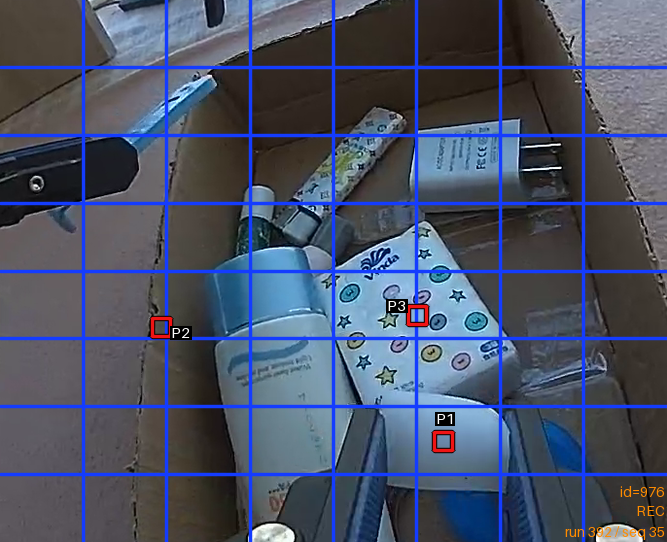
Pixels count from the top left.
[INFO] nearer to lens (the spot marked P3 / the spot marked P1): The spot marked P1.
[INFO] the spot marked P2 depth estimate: 0.223 m.
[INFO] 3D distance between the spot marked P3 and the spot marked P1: 0.093 m.
